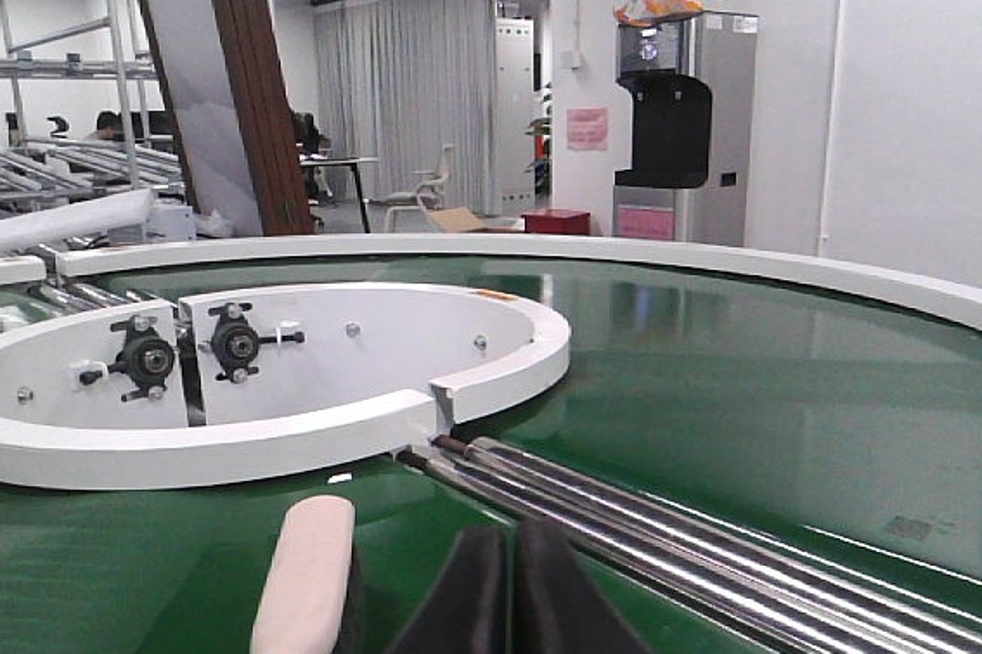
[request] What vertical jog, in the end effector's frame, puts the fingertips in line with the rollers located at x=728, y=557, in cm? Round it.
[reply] Down: 22 cm
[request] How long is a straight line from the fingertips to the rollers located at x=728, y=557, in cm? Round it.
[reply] About 43 cm
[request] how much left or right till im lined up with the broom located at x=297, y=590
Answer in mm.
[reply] Left: 90 mm
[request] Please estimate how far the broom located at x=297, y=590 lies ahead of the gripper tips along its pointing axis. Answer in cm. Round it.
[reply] About 22 cm
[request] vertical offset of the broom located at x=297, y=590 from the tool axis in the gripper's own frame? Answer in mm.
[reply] Down: 161 mm
